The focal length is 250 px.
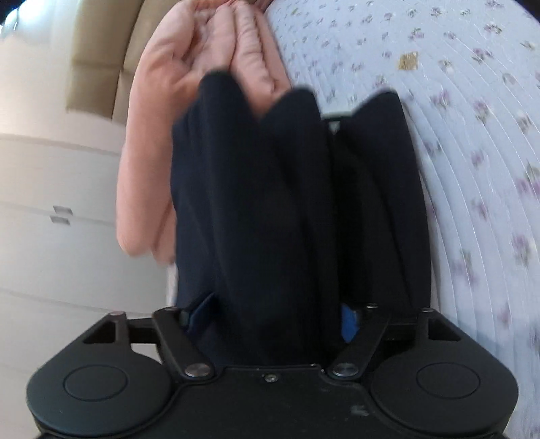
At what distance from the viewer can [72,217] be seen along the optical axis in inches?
42.97

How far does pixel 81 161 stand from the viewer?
3.929 feet

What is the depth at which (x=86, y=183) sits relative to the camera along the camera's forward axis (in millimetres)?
1193

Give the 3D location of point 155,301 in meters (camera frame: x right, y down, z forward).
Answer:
(-0.668, 0.389, 1.270)

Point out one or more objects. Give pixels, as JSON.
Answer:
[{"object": "navy garment", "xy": [270, 209]}]

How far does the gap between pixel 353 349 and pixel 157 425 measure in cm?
5.7

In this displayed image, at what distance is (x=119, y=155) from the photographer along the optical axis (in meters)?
1.379

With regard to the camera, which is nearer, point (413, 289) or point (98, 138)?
point (413, 289)

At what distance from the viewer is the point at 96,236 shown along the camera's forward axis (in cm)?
116.2

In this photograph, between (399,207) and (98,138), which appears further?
(98,138)

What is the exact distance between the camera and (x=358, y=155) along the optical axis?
139 mm

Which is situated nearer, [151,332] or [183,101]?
[151,332]

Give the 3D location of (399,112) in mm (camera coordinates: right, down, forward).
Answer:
(77, -73, 124)

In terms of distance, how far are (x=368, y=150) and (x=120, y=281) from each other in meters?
1.418

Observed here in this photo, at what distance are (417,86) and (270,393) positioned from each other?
0.604 ft

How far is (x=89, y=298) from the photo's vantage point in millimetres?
1036

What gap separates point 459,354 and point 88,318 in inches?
57.30

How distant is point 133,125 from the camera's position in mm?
263
